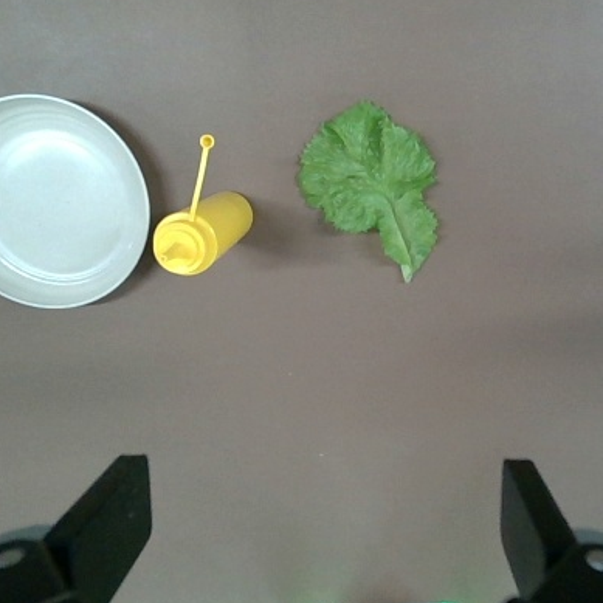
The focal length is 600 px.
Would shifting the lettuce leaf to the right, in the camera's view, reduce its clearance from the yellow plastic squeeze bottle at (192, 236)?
No
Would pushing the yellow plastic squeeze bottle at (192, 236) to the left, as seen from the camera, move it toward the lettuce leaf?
No
